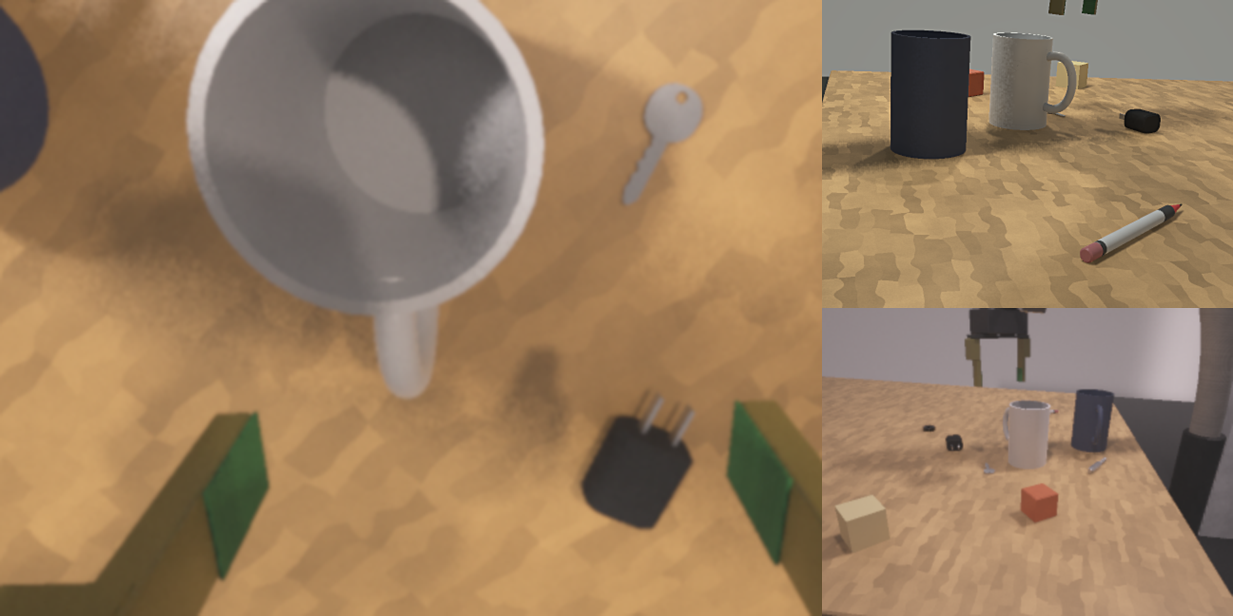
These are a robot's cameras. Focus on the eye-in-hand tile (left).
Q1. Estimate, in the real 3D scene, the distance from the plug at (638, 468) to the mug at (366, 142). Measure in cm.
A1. around 14.7 centimeters

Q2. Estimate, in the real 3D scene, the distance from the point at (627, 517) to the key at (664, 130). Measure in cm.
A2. around 13.7 centimeters

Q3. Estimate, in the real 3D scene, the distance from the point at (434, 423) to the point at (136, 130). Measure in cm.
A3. around 14.6 centimeters

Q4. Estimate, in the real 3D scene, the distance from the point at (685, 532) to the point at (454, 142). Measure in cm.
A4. around 18.0 centimeters

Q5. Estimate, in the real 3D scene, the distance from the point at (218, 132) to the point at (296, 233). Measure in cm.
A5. around 3.1 centimeters

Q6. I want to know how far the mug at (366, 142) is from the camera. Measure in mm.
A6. around 239 millimeters

